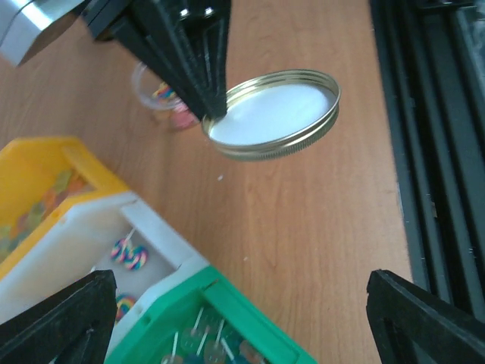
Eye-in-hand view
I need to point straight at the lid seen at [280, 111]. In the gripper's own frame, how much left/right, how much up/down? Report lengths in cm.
2.4 cm to the right / 3.5 cm up.
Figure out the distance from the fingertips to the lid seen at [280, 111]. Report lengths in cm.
Around 11.9 cm.
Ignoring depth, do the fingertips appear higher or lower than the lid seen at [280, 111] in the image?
Lower.
